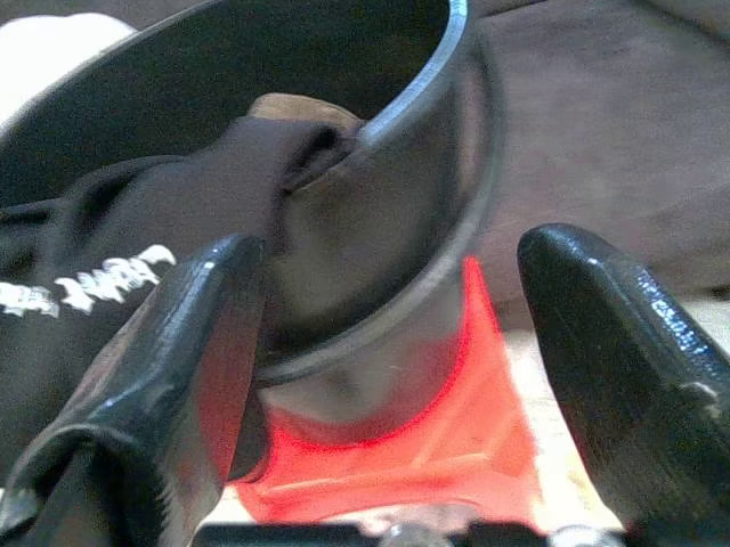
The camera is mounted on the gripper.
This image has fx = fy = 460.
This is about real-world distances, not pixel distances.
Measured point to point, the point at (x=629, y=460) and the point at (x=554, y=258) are three centimetres apart.
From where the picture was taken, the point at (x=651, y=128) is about fifty-five centimetres away.
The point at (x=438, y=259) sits twenty-two centimetres from the camera.
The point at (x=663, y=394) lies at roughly six centimetres from the camera.
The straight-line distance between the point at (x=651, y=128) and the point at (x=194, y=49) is fifty-one centimetres.
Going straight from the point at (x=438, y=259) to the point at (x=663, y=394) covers sixteen centimetres.
